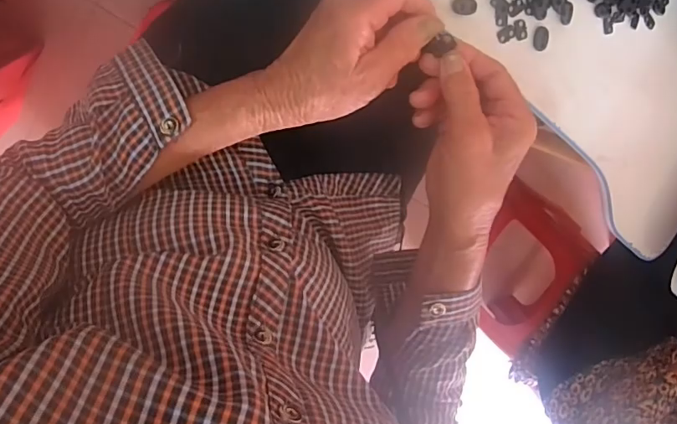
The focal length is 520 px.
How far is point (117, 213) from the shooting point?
1.171ft

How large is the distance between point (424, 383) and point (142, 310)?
254mm

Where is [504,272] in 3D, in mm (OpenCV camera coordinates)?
(482, 190, 1440)

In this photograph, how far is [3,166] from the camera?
30.5cm

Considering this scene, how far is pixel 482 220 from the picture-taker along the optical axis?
13.85 inches

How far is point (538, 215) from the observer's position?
3.908 ft

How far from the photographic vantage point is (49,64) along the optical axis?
0.913 meters

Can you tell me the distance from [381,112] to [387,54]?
145mm

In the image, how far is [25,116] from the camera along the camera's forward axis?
934mm

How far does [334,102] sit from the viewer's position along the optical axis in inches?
12.63

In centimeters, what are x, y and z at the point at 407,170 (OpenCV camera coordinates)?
(6.5, -3.8, 48.0)

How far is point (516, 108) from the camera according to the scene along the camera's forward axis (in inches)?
13.16

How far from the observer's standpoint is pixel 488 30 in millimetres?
419

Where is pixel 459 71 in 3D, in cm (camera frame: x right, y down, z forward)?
(8.4, -9.2, 33.5)

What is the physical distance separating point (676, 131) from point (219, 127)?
55.6cm
